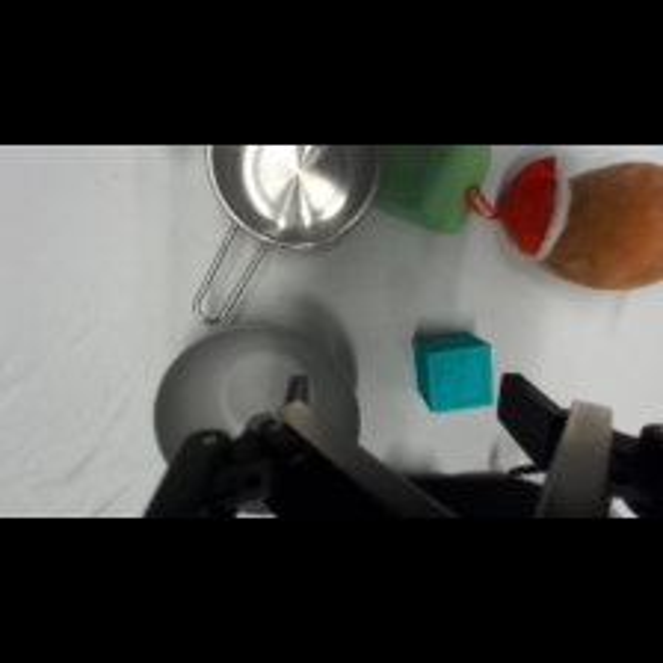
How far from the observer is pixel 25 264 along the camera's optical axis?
32.9cm

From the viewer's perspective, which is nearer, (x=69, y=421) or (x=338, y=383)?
(x=338, y=383)

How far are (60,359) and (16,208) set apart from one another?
14.1 centimetres

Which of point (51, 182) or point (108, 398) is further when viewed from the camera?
point (108, 398)

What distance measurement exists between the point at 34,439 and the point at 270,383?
24.8cm

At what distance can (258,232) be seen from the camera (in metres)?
0.313

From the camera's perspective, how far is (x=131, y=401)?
357 mm

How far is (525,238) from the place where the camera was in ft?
0.985

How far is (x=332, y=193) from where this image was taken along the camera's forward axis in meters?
0.318

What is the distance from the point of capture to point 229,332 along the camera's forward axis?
299 millimetres

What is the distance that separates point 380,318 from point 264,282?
0.378 feet

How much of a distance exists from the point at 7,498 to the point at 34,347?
0.560 ft

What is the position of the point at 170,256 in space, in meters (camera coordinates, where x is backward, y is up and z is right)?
(-0.331, 0.074, -0.150)

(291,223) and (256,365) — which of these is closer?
(291,223)

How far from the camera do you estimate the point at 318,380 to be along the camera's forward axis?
1.163 feet

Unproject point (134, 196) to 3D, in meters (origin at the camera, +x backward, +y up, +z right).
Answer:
(-0.320, 0.125, -0.177)

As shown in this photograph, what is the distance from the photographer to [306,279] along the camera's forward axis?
33.8cm

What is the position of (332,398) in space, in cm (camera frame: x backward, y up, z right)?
(-34.8, -6.1, 0.0)

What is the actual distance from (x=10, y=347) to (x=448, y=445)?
444mm

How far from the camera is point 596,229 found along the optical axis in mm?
265

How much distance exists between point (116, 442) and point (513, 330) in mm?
415
